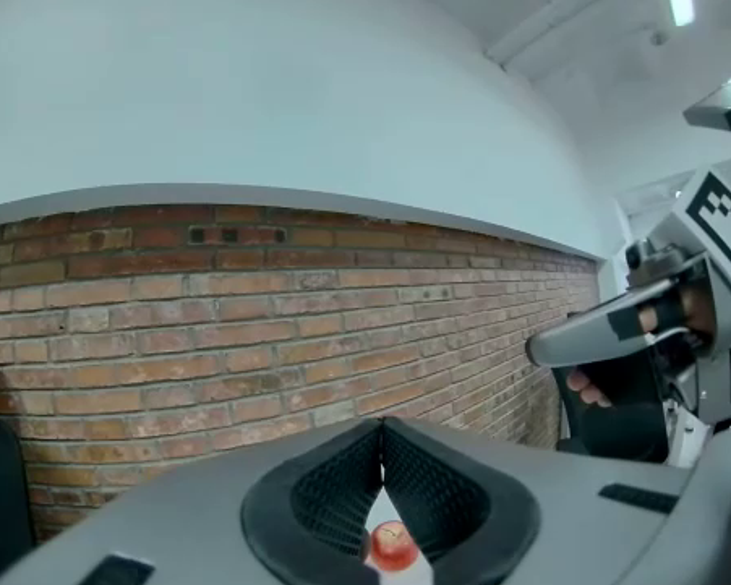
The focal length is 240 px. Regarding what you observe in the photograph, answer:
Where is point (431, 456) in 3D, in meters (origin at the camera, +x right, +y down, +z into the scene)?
(0.021, 0.053, 0.068)

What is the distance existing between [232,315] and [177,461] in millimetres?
364

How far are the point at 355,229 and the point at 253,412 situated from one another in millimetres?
549

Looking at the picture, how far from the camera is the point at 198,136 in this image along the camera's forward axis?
392mm

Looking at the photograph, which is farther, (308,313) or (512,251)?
(512,251)

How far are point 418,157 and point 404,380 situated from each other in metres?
0.665

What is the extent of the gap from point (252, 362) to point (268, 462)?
1.700ft

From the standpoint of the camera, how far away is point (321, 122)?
20.61 inches

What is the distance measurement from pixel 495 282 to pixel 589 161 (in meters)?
2.811

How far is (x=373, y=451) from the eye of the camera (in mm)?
92

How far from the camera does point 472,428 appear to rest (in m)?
0.816

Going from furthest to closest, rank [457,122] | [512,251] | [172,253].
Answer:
[512,251] → [457,122] → [172,253]

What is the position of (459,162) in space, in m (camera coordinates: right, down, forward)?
(0.316, -0.451, 0.757)

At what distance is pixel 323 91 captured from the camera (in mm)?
536

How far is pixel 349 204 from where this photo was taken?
591 millimetres

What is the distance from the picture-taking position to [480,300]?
3.030 feet

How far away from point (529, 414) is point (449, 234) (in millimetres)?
1028

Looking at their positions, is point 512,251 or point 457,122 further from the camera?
point 512,251

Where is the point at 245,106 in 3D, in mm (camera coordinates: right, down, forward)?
(-265, -408, 440)

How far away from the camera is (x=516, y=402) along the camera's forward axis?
0.982 m

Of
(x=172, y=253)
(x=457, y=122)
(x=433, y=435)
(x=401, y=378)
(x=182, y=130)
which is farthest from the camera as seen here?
(x=457, y=122)

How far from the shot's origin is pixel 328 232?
65.7 centimetres

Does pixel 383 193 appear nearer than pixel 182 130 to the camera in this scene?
No
